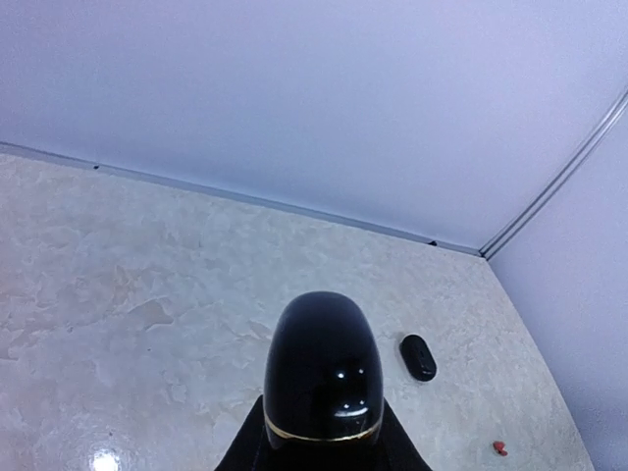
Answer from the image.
farther item, the spot at <169, 444> vs the spot at <560, 162>: spot at <560, 162>
depth order the spot at <424, 214> vs the spot at <512, 65> - farther: spot at <424, 214>
estimated depth of the spot at <454, 67> (millimeters): 447
